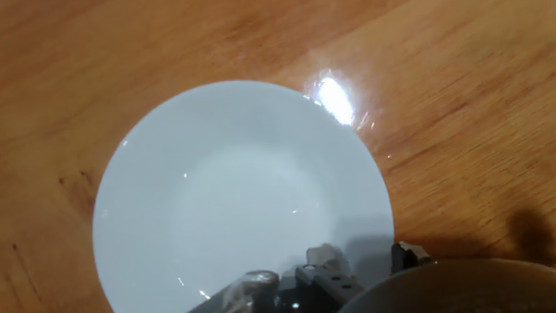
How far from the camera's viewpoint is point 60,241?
0.337 meters

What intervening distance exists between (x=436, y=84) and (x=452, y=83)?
11 mm

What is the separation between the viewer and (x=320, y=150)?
0.948 feet

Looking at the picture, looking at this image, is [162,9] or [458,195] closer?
[458,195]

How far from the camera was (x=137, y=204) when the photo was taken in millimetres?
301

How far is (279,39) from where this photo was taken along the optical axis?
31.3 centimetres

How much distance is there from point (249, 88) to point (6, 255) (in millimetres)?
244

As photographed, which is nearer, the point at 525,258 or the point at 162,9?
the point at 525,258

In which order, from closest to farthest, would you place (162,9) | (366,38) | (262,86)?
1. (262,86)
2. (366,38)
3. (162,9)

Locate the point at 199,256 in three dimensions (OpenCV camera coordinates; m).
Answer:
(-0.058, 0.074, 0.312)

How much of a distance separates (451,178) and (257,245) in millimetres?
148

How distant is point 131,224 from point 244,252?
0.083 metres

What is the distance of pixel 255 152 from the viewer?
30.6 cm

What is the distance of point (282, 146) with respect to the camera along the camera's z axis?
11.76 inches

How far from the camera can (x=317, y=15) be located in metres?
0.309

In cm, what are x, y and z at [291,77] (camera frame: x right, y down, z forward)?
(1.0, -5.9, 31.2)

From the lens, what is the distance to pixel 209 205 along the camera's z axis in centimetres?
31.3

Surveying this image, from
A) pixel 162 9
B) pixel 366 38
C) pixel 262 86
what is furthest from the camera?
pixel 162 9

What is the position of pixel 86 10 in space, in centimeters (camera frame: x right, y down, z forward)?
(-15.1, -11.5, 33.7)

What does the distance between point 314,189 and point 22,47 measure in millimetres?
261

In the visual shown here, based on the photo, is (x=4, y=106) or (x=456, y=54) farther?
(x=4, y=106)

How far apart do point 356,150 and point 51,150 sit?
0.790ft

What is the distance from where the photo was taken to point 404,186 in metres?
0.299
